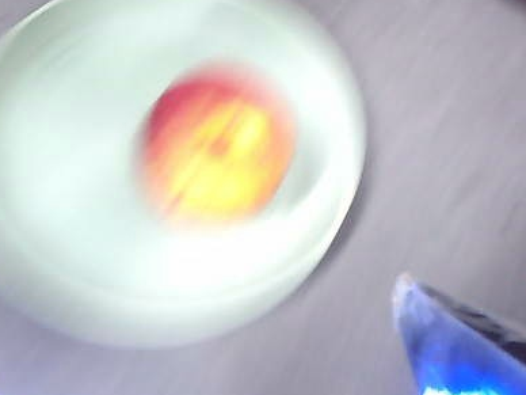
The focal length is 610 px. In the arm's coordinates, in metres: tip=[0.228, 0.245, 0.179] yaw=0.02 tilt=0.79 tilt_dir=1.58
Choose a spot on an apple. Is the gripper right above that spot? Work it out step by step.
Apple: at (221, 143)
Going straight down, the gripper lands at: (181, 377)
Gap right in the picture ≈ 0.015 m
Gap up in the picture ≈ 0.088 m
Picture right, in the arm's axes = (cos(yaw), sin(yaw)) = (cos(0.02), sin(0.02)) = (1.000, 0.020)
Picture up, in the arm's axes = (-sin(yaw), cos(yaw)) = (-0.020, 1.000)
Move = gap right × picture right + gap up × picture up = 0.015 × (1.000, 0.020) + 0.088 × (-0.020, 1.000) = (0.013, 0.088) m
Target = tip + move = (0.228, 0.245) + (0.013, 0.088) = (0.241, 0.333) m
Length of the move = √(0.013² + 0.088²) = 0.089 m
Lined up (within 0.02 m)? 0.089 ≥ 0.02, so no
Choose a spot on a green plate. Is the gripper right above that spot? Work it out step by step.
Green plate: at (38, 245)
Going straight down, the gripper lands at: (181, 377)
Gap right in the picture ≈ -0.075 m
Gap up in the picture ≈ 0.064 m
Picture right, in the arm's axes = (cos(yaw), sin(yaw)) = (cos(0.02), sin(0.02)) = (1.000, 0.020)
Picture up, in the arm's axes = (-sin(yaw), cos(yaw)) = (-0.020, 1.000)
Move = gap right × picture right + gap up × picture up = -0.075 × (1.000, 0.020) + 0.064 × (-0.020, 1.000) = (-0.076, 0.062) m
Target = tip + move = (0.228, 0.245) + (-0.076, 0.062) = (0.152, 0.307) m
Length of the move = √((-0.076)² + 0.062²) = 0.098 m
Lined up (within 0.02 m)? 0.098 ≥ 0.02, so no
